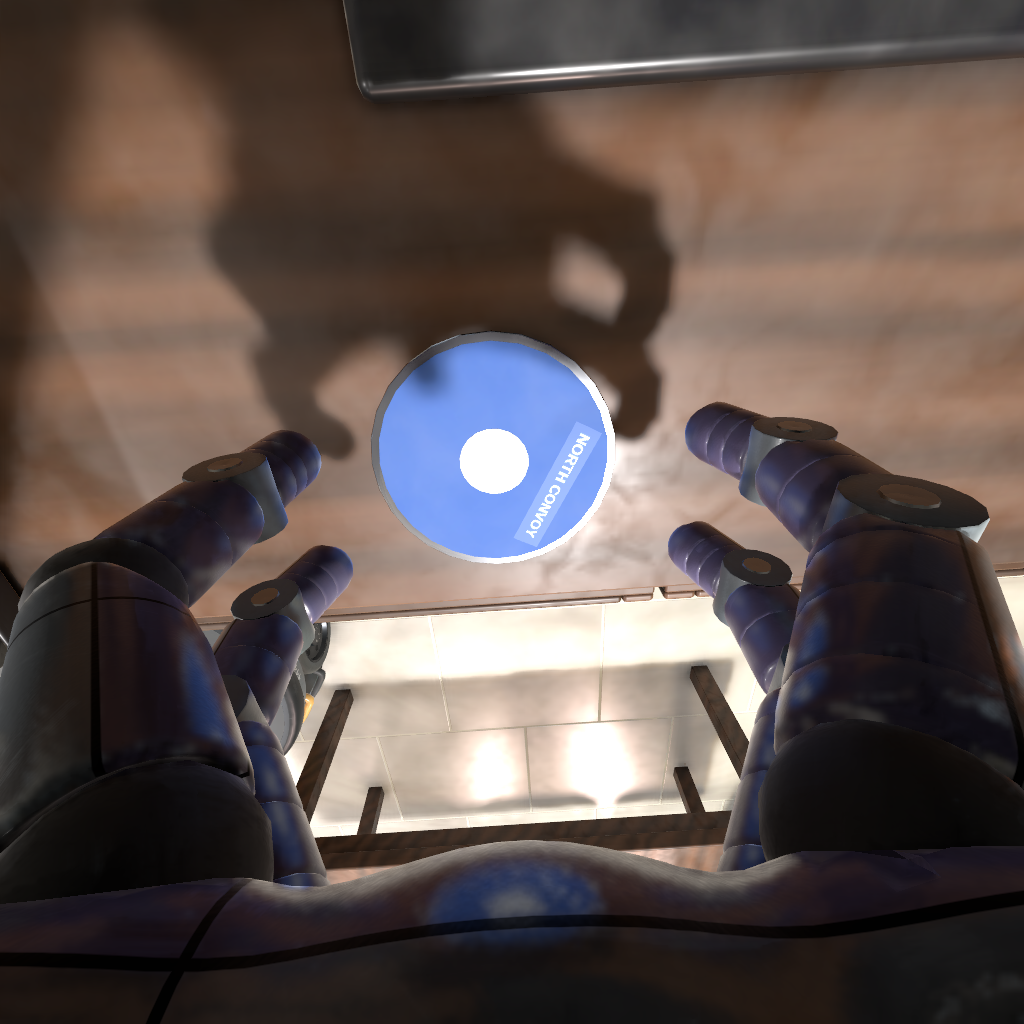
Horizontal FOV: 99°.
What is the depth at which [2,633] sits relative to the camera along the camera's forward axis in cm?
23.1

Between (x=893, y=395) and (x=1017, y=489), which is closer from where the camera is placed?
(x=893, y=395)

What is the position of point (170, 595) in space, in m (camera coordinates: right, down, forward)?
(-0.056, 0.014, 0.071)

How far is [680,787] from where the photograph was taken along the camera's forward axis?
1381mm

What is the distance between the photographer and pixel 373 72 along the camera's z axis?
14.3cm

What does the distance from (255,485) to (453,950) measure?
0.363 feet

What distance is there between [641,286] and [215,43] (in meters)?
0.170

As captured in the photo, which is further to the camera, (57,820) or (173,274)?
(173,274)

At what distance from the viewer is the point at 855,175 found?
168 mm

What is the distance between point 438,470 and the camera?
217mm

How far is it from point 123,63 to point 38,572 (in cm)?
18.7

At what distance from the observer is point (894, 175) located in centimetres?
16.9

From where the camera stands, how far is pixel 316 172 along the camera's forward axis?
0.163 meters

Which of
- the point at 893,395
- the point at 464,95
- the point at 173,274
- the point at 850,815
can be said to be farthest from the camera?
the point at 893,395

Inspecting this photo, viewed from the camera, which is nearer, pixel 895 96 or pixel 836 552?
pixel 836 552

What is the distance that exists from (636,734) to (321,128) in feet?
4.979

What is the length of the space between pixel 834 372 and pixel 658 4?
0.505 ft

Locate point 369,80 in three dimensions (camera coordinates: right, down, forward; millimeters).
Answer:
(-47, -142, 144)

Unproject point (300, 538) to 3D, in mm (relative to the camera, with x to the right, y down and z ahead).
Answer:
(-113, 14, 233)

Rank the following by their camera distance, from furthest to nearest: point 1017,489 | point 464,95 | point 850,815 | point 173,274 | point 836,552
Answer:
point 1017,489
point 173,274
point 464,95
point 836,552
point 850,815

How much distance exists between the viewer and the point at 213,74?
151 millimetres

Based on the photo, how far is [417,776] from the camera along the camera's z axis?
55.65 inches

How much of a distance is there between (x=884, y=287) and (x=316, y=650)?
114.1cm
